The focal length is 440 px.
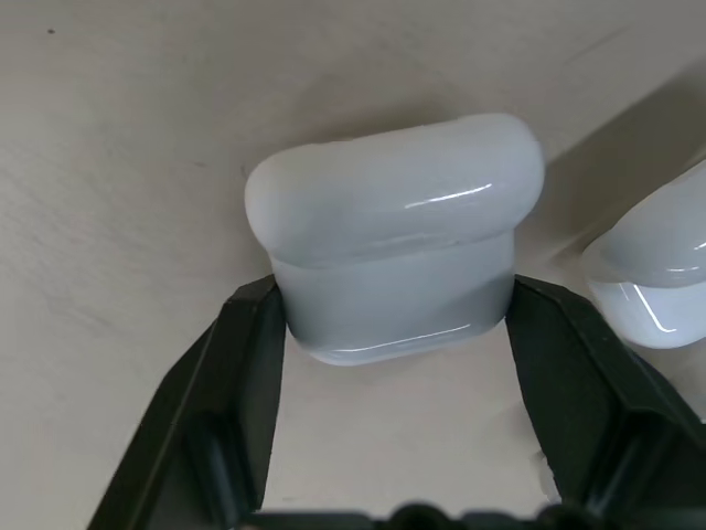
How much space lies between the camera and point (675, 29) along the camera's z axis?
84mm

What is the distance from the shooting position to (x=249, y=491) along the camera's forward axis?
2.70 inches

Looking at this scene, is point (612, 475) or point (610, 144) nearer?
point (612, 475)

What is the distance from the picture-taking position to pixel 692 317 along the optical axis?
87mm

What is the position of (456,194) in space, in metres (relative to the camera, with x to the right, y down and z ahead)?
(0.017, -0.012, 0.071)

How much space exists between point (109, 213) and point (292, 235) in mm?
46

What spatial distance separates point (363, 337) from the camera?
88 mm

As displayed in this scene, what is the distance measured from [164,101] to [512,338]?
0.279 feet

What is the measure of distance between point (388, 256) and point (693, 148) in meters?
0.074

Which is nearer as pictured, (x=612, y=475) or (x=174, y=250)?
(x=612, y=475)

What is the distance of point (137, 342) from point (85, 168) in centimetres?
4.5

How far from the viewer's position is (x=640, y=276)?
0.279 ft

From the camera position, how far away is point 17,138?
81 mm

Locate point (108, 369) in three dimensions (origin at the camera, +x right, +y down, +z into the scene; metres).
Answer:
(-0.063, 0.027, 0.111)

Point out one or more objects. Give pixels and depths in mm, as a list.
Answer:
- white case (392,265): 81 mm

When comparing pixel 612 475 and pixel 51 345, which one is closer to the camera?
pixel 612 475

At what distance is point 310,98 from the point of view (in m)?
0.082

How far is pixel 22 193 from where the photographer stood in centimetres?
8.7
